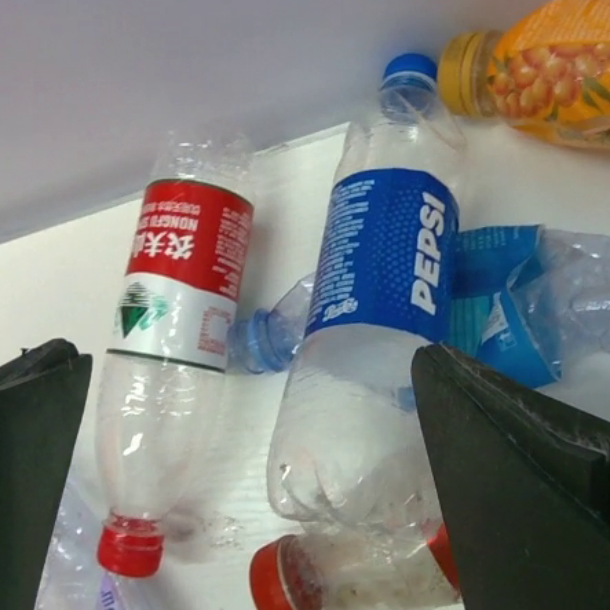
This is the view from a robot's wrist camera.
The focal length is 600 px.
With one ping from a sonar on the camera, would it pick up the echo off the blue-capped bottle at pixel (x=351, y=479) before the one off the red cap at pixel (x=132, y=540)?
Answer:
yes
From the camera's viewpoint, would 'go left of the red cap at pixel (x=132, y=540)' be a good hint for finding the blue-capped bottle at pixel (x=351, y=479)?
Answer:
no
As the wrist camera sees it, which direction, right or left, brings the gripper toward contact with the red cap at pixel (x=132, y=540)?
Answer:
left
